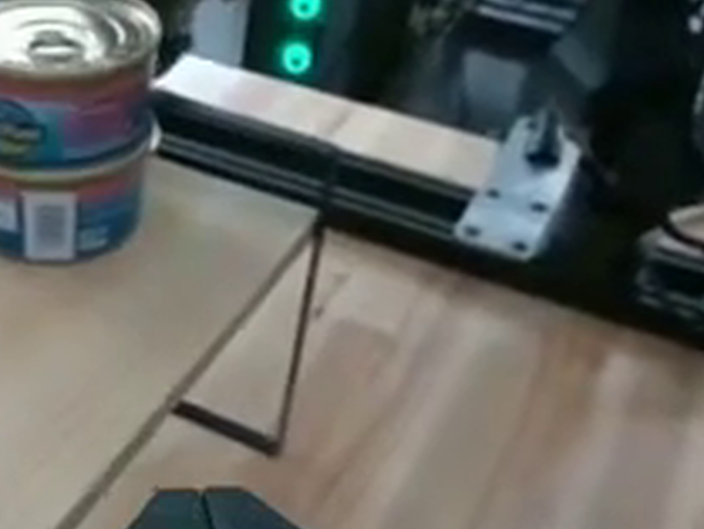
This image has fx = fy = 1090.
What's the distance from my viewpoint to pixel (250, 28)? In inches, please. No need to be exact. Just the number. 96
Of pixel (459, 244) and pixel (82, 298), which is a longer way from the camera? pixel (459, 244)
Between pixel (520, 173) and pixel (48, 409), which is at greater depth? pixel (520, 173)
